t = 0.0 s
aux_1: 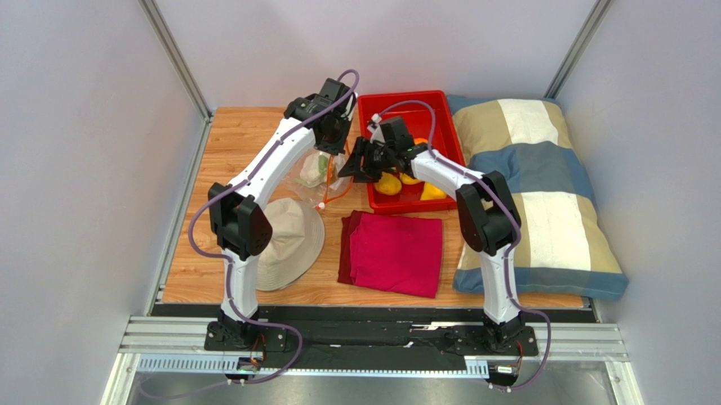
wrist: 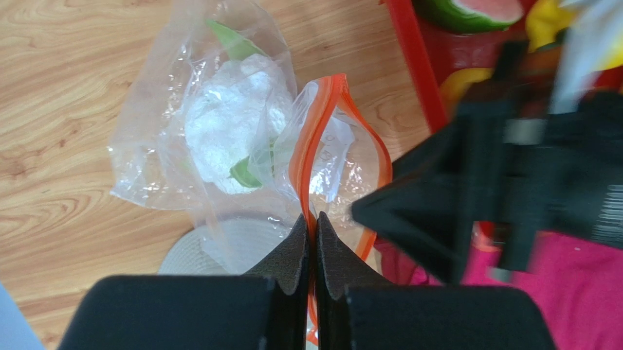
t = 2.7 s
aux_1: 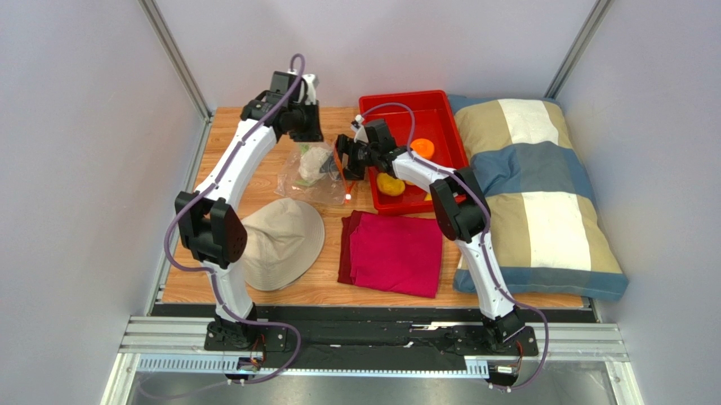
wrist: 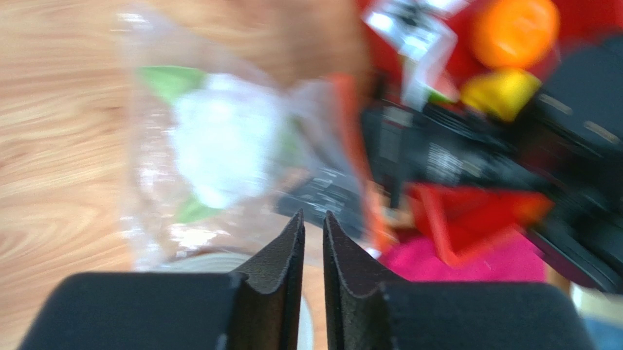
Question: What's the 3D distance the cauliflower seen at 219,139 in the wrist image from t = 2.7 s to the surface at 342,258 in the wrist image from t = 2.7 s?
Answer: Roughly 9.8 in

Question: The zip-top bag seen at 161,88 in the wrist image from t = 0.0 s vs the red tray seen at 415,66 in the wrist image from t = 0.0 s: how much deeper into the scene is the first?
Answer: Roughly 2.7 in

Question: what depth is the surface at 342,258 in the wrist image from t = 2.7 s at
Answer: Roughly 3.6 in

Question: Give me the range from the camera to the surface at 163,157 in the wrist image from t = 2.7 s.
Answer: Roughly 12.5 in

